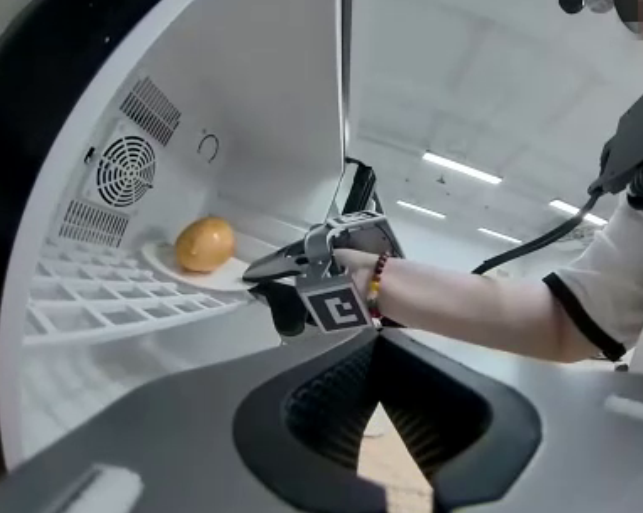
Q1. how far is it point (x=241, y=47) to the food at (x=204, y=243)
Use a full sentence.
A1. The distance separating point (x=241, y=47) and the food at (x=204, y=243) is roughly 21.9 cm.

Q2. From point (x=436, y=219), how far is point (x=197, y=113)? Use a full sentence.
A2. distance from point (x=436, y=219) to point (x=197, y=113) is roughly 666.8 cm

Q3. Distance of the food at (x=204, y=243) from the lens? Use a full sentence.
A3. The food at (x=204, y=243) is at a depth of 31.1 cm.

